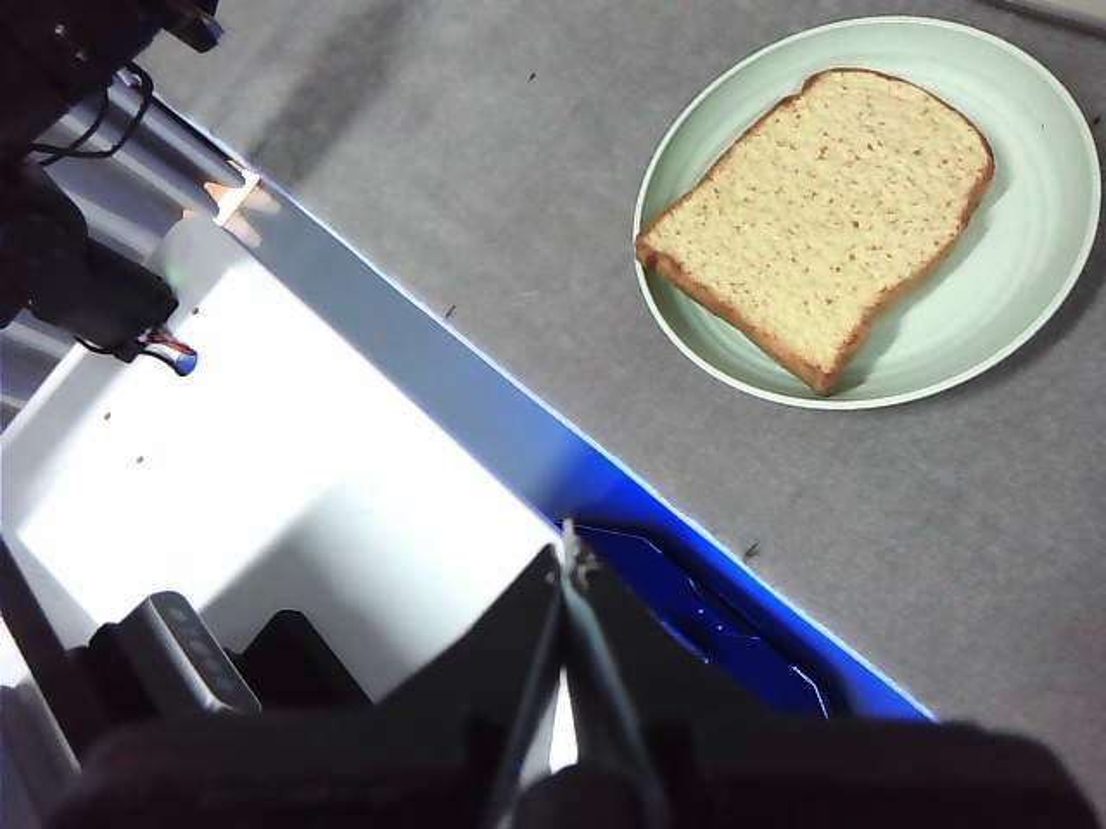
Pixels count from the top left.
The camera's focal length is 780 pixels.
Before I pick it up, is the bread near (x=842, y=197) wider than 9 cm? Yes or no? Yes.
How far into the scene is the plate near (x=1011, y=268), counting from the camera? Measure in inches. 13.4 in.
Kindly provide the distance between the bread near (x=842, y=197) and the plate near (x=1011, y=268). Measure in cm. 7.8 cm.
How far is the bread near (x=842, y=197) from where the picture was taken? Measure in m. 0.357 m.
